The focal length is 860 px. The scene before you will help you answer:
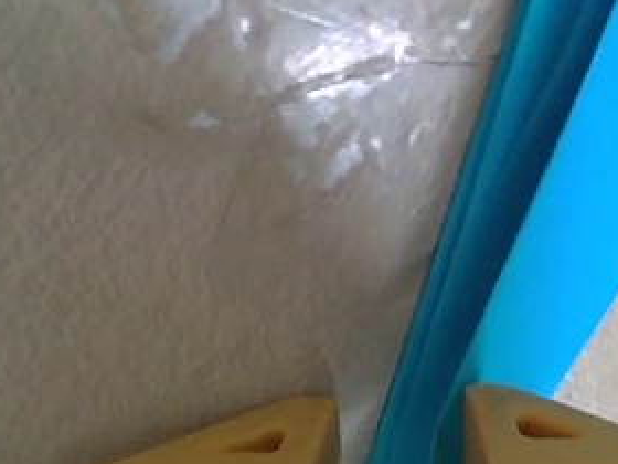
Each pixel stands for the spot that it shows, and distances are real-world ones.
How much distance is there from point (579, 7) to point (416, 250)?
3.0cm

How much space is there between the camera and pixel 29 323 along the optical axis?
0.074 meters

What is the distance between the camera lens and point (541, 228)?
0.096 m

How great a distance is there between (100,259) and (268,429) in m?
0.024

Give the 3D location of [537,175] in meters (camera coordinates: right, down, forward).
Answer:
(0.025, -0.006, 0.091)

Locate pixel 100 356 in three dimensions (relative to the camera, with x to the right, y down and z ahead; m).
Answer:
(-0.018, 0.011, 0.079)

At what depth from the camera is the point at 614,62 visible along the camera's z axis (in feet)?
0.288

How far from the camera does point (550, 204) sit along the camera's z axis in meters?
0.094

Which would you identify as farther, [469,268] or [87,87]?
[469,268]

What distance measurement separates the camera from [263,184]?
78mm

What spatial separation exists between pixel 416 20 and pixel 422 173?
16 millimetres

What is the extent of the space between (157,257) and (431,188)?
0.029m

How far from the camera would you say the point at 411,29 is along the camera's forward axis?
7.7cm

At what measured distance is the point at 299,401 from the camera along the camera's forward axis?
0.090m

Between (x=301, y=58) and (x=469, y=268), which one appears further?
(x=469, y=268)

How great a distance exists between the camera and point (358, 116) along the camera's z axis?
79mm

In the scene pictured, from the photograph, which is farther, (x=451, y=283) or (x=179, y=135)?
(x=451, y=283)

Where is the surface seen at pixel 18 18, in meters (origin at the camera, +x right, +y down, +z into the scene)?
(-0.020, -0.015, 0.061)

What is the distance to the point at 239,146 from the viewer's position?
7.5 cm
